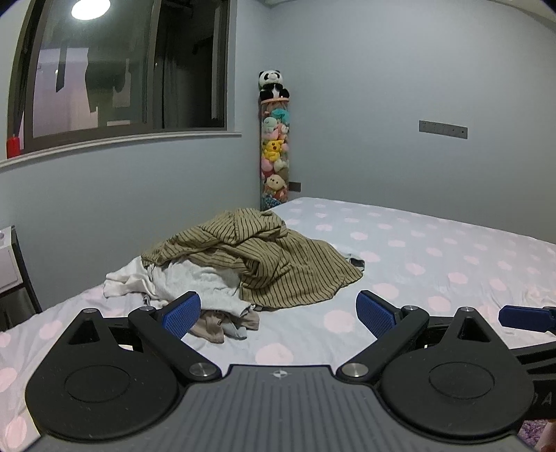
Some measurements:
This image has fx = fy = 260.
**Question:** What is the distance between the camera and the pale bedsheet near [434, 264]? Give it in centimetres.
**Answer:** The pale bedsheet near [434, 264] sits about 68.4 cm away.

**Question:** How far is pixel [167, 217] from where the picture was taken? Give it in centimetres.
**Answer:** Approximately 157.1 cm.

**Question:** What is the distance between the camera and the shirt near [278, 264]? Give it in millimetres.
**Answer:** Around 584 mm.

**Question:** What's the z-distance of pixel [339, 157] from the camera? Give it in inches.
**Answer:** Looks like 82.7 in.

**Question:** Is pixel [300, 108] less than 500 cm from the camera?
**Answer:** yes

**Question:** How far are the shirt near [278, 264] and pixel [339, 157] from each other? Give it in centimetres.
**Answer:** About 173.1 cm.

